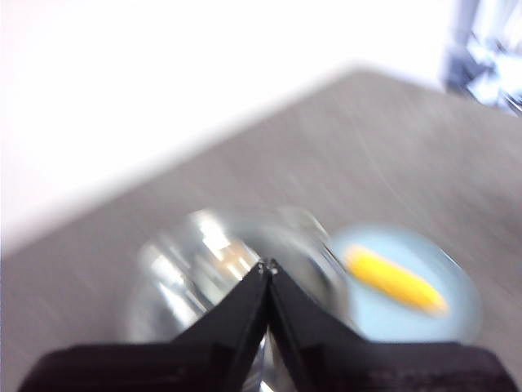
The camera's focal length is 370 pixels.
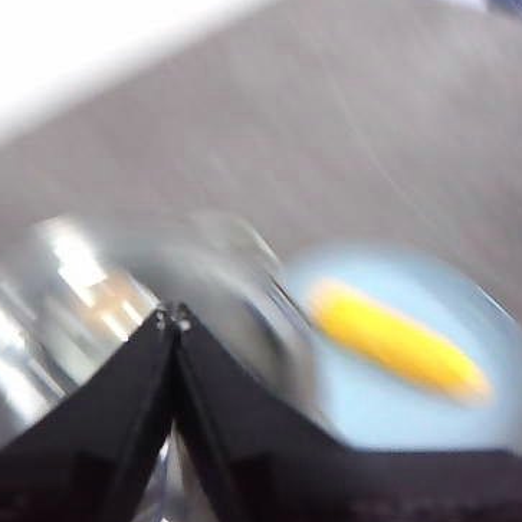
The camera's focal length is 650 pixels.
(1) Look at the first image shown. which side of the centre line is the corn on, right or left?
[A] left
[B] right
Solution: B
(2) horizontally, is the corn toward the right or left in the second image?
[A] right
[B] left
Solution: A
